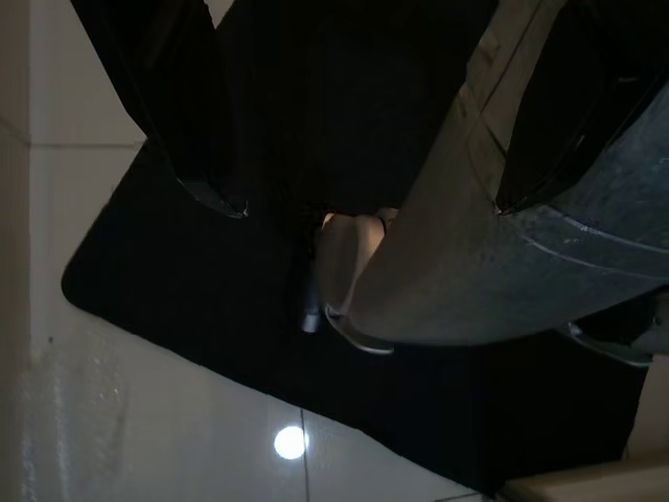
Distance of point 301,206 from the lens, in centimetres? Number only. 65.8
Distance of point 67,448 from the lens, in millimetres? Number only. 552
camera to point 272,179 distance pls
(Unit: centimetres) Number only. 65.6
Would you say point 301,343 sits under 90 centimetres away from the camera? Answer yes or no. Yes.
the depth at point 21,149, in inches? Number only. 23.0
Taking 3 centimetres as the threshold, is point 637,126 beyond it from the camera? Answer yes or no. Yes.
